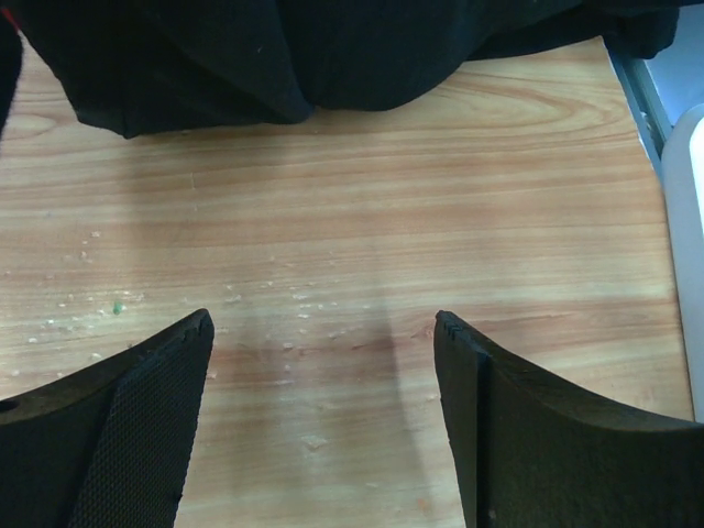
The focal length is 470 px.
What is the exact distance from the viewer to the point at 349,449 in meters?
0.177

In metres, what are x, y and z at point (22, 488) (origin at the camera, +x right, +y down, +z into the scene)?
(-0.043, 0.029, 0.060)

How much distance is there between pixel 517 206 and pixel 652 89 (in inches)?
5.53

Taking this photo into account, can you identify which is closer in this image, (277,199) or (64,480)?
(64,480)

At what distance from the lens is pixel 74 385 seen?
0.281ft

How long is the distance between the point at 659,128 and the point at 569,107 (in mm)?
61

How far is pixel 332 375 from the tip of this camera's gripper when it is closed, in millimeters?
43

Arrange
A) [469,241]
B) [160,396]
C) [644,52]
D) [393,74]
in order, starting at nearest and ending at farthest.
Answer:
[160,396]
[393,74]
[469,241]
[644,52]

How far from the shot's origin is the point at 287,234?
0.651ft

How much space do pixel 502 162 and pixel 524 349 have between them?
0.301 feet

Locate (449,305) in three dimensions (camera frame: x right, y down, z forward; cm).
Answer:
(4.2, 1.8, 20.4)

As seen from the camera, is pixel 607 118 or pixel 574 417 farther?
pixel 607 118

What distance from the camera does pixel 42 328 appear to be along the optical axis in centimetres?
16.9

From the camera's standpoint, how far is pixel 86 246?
0.181 meters

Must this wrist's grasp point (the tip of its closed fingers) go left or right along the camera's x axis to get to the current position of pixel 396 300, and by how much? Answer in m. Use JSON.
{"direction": "right", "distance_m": 0.027}

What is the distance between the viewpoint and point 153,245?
0.186 m

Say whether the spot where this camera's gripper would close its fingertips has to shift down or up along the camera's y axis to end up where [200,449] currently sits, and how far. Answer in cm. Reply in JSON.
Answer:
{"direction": "down", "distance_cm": 4.7}

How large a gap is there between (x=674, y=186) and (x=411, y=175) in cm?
14.0

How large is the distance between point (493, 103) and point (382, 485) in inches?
7.46

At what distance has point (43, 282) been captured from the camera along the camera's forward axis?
0.174 m

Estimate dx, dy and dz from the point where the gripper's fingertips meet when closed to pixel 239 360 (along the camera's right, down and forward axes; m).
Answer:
(-0.034, 0.018, 0.030)

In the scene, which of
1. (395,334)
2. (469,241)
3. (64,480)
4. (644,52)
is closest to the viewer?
(64,480)

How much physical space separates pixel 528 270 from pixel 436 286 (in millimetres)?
47

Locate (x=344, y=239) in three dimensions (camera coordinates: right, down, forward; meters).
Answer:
(-0.003, -0.011, 0.203)

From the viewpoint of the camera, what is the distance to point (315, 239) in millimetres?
200

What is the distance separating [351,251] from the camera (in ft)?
0.664

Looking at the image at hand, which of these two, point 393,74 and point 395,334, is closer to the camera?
point 393,74
